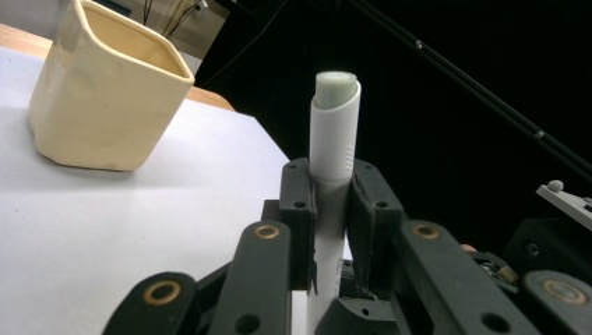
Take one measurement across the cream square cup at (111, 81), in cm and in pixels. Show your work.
Real span ≈ 13.3 cm
Edge pixels: (70, 165), (140, 26)
Span in the image = √((140 − 70)² + (165 − 26)²) = 156 px
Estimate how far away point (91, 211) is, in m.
0.23
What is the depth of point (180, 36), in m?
1.52
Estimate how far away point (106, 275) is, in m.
0.20
